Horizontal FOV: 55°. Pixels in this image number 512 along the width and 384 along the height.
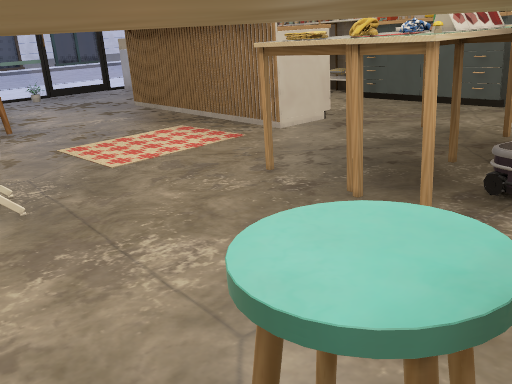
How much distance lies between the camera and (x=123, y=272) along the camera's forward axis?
1.892m

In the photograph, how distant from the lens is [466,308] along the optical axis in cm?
41.6

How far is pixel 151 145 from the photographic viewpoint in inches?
162.88

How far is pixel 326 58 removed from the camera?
15.530ft

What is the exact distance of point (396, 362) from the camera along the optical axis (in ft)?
4.206

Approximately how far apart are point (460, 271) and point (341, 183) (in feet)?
7.699

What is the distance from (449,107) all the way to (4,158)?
4272 mm

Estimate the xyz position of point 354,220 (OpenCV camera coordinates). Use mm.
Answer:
(126, 36, 623)

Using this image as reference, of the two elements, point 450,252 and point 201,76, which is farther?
point 201,76

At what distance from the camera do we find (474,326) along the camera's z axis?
15.96 inches

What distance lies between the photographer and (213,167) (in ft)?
10.953

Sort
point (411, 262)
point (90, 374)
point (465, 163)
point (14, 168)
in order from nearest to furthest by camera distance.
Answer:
point (411, 262) < point (90, 374) < point (465, 163) < point (14, 168)

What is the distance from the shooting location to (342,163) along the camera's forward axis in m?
3.220

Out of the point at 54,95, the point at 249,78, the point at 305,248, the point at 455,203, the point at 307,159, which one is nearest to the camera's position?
the point at 305,248

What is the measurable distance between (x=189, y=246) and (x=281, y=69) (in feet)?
8.981

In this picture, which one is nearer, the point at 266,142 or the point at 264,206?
the point at 264,206

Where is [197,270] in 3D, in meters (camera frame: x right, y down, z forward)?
(-0.224, 0.301, 1.867)

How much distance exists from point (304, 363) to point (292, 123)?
3.517m

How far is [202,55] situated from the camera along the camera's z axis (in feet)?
17.295

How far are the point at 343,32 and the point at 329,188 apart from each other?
15.510 ft

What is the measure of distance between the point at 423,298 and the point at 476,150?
3204 mm

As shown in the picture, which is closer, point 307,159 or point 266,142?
point 266,142

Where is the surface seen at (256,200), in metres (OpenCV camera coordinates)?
(0.003, 0.046, 2.613)
